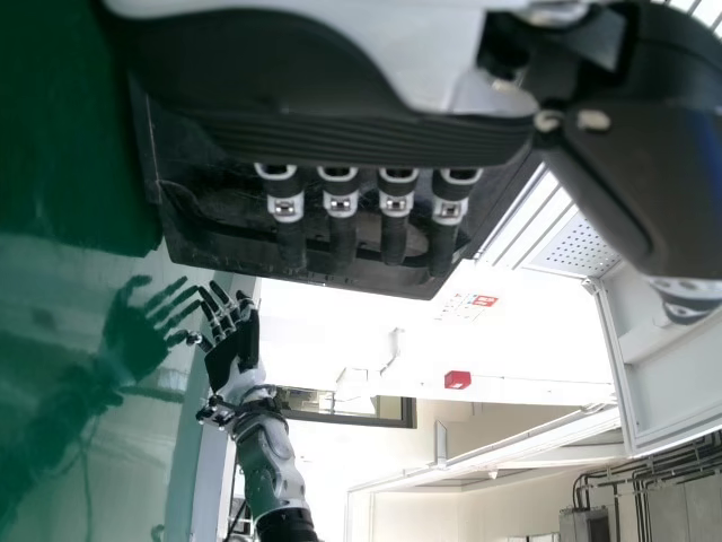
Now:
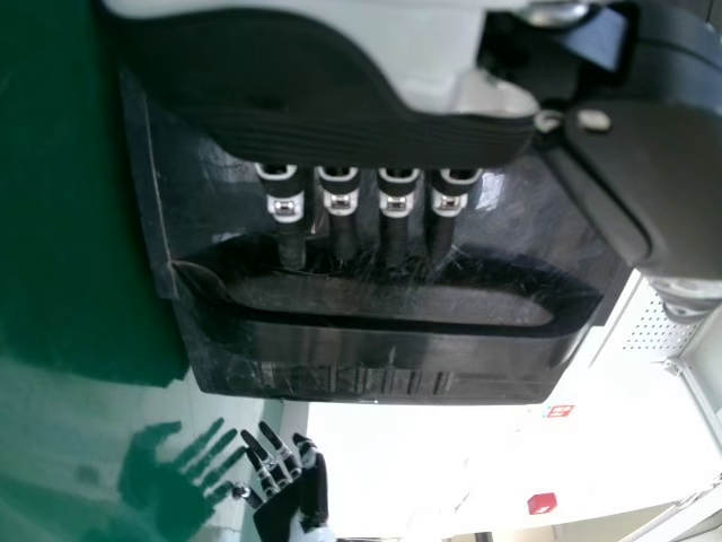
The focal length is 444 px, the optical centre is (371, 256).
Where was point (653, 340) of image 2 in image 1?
[577, 258]
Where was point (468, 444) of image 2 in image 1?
[398, 315]
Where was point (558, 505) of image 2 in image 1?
[472, 384]
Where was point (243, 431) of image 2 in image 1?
[200, 287]
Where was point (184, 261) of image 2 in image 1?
[168, 181]
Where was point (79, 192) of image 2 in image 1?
[97, 139]
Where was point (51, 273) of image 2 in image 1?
[81, 199]
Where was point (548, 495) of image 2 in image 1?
[464, 373]
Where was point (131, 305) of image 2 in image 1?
[127, 204]
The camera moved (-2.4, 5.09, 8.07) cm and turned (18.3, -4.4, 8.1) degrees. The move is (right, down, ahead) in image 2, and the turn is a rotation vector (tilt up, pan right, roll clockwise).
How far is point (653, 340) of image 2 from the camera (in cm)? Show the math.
Match in image 1: (577, 258)
Lens distortion: too large to triangulate
Depth ≈ 77.6 cm
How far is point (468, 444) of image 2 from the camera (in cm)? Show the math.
Match in image 1: (398, 315)
Lens distortion: too large to triangulate
Depth ≈ 97.8 cm
